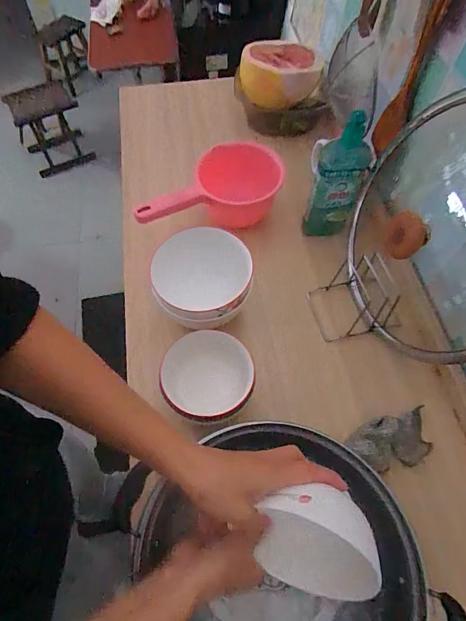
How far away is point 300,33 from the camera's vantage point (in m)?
1.073

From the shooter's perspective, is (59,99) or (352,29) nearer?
(352,29)

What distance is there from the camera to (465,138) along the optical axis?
582 millimetres

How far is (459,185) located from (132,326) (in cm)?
58.6

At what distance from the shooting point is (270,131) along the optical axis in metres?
0.856

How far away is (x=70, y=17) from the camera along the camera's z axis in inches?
71.05

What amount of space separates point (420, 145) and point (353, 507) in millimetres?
551

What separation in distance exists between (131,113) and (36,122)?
0.891 meters

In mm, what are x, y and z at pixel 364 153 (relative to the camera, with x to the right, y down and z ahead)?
(189, -229, 581)

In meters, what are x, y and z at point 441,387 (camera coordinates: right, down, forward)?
(0.298, 0.115, 0.552)

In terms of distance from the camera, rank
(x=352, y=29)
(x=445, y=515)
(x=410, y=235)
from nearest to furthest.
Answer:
(x=410, y=235) → (x=445, y=515) → (x=352, y=29)

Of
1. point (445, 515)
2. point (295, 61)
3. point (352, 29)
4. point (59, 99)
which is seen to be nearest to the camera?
point (445, 515)

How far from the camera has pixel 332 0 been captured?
90.6 centimetres

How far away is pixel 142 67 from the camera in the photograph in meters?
1.509

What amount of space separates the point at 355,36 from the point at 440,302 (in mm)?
464

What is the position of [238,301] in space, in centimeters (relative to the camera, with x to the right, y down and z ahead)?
(0.6, -1.2, 52.2)

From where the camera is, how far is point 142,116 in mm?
986

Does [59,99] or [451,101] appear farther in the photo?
[59,99]

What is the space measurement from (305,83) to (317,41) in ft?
1.107

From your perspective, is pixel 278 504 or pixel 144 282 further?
pixel 144 282

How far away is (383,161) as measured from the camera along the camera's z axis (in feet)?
1.876

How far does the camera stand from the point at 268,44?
0.834 meters

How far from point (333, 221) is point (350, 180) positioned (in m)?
0.083
